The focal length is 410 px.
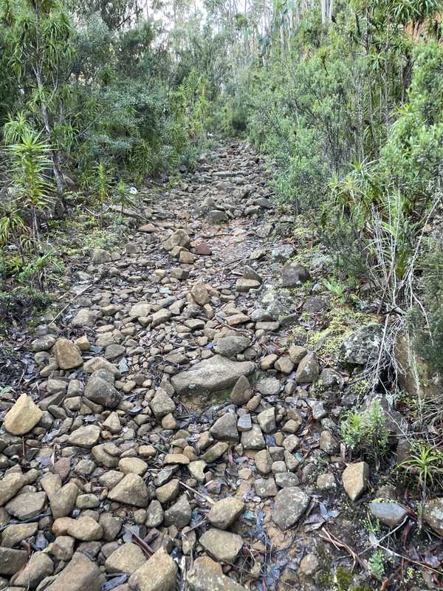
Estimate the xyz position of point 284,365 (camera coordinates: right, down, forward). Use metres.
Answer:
(0.42, 0.46, 2.70)

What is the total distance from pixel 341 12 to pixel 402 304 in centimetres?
370

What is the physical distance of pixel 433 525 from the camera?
1.68m

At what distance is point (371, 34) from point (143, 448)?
365cm

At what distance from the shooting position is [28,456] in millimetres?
2211

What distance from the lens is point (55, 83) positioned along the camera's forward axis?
5.13 m

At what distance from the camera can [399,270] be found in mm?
2592

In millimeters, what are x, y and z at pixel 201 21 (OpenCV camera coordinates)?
(-745, -10066, 14898)

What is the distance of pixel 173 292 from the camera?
3.82 m

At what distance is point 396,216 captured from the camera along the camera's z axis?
2.40m

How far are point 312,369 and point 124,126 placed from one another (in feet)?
18.6

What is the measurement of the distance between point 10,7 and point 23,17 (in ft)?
1.58

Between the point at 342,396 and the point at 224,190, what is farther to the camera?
the point at 224,190

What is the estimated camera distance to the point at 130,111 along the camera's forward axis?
6.55 metres

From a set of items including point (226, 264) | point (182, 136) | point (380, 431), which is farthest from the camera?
point (182, 136)

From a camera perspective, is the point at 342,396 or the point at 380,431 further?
the point at 342,396

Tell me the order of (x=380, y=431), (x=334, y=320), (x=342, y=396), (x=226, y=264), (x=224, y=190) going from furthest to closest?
(x=224, y=190), (x=226, y=264), (x=334, y=320), (x=342, y=396), (x=380, y=431)

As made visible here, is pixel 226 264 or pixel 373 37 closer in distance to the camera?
pixel 373 37

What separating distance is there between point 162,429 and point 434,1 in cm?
355

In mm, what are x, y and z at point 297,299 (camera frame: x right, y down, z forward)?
(622, 33, 3336)

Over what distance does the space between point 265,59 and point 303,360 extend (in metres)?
14.0

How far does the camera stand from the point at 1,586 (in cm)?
165

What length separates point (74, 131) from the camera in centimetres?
604
